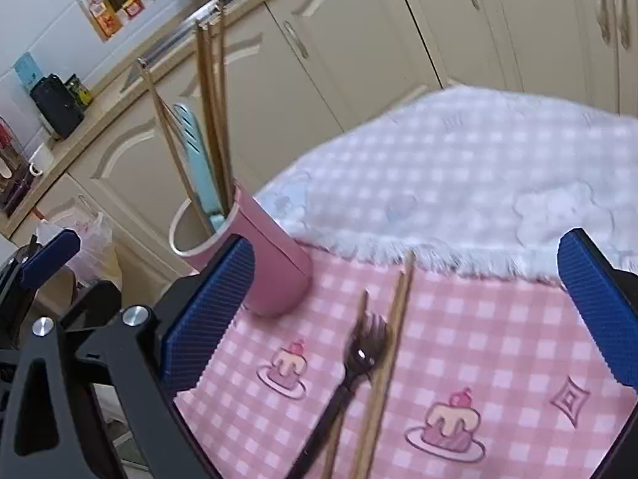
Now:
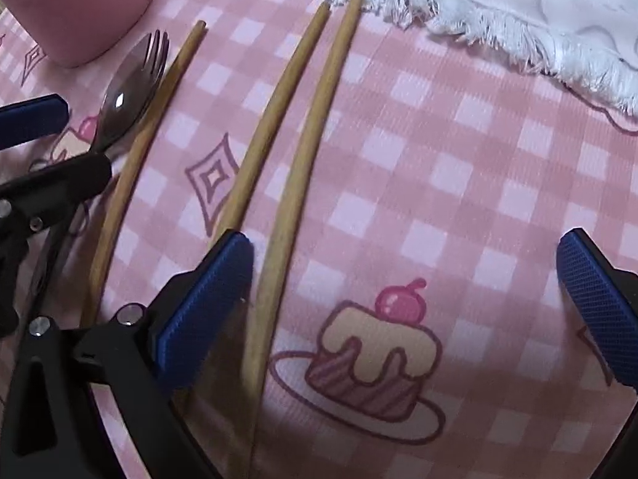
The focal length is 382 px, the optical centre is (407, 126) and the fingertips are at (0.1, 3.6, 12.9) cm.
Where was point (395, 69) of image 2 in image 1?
[446, 298]
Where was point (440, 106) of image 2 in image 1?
[469, 310]
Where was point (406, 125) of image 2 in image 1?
[454, 323]
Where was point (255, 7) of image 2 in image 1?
[372, 277]
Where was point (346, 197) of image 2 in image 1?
[431, 360]
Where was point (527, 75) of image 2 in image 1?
[512, 281]
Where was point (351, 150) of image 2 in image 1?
[431, 339]
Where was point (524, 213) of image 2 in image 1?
[515, 350]
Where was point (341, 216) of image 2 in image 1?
[430, 368]
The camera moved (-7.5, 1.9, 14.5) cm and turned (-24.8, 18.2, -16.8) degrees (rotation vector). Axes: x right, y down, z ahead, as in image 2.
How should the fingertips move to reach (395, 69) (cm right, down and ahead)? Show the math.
Same point in image 1: (446, 298)
Lens distortion: significant, but it mostly cancels in the depth
Corrected for the turn = (446, 298) rotated by (24.8, -18.2, 16.8) degrees = (300, 112)
Disparity in x = 300 - 395 = -95 px
Pixels from centre = 300 - 407 = -107 px
Depth = (focal length * move right - pixels from centre * move ahead) / disparity = (382 * (-7.5) - (-107) * 14.5) / (-95) = (-2865 - (-1551.5)) / (-95) = -1313.5 / (-95) = 13.8 cm
Right of the camera = (x - centre x) * depth / focal length = (395 - 407) * 13.8 / 382 = -0.4 cm
Down from the camera = (y - centre y) * depth / focal length = (69 - 126) * 13.8 / 382 = -2.1 cm
Offset = (right, down, depth) - fingertips = (-0.4, -2.1, 13.8) - (0.1, 3.6, 12.9) = (-0.5, -5.7, 0.9) cm
Would closing now pinch that exact spot? no
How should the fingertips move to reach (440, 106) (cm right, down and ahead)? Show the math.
Same point in image 1: (469, 310)
Lens distortion: significant, but it mostly cancels in the depth
Corrected for the turn = (469, 310) rotated by (24.8, -18.2, 16.8) degrees = (318, 126)
Disparity in x = 318 - 440 = -122 px
Pixels from centre = 318 - 407 = -89 px
Depth = (focal length * move right - pixels from centre * move ahead) / disparity = (382 * (-7.5) - (-89) * 14.5) / (-122) = (-2865 - (-1290.5)) / (-122) = -1574.5 / (-122) = 12.9 cm
Right of the camera = (x - centre x) * depth / focal length = (440 - 407) * 12.9 / 382 = 1.1 cm
Down from the camera = (y - centre y) * depth / focal length = (106 - 126) * 12.9 / 382 = -0.7 cm
Offset = (right, down, depth) - fingertips = (1.1, -0.7, 12.9) - (0.1, 3.6, 12.9) = (1.0, -4.3, 0.0) cm
Would closing now pinch that exact spot? no
